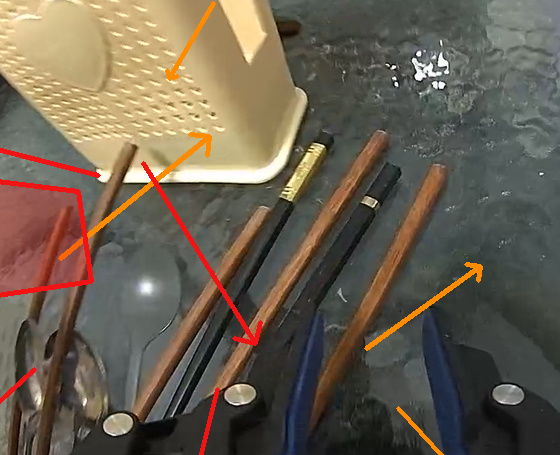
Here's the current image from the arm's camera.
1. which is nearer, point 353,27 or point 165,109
point 165,109
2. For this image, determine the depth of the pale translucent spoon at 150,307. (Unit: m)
0.199
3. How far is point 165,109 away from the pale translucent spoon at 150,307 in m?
0.095
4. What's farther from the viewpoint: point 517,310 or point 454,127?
point 454,127
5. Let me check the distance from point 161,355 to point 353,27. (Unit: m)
0.233
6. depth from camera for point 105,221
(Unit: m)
0.183
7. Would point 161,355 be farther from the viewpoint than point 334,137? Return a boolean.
False
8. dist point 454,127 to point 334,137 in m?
0.062
